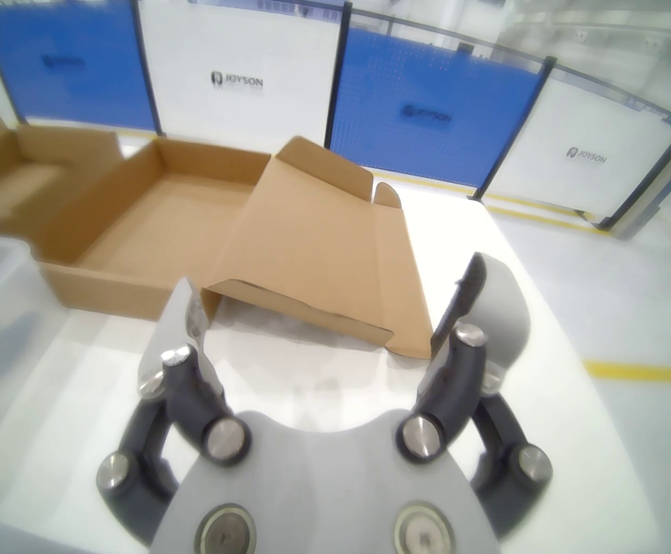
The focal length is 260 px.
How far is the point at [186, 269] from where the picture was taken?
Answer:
331 mm
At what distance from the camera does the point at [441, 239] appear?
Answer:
475 mm
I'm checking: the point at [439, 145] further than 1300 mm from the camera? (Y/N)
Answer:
Y
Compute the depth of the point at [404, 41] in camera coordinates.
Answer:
1650 mm
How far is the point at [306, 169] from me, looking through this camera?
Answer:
460 mm
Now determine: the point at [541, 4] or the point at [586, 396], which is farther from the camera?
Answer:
the point at [541, 4]
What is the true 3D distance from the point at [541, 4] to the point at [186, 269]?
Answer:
2673 mm
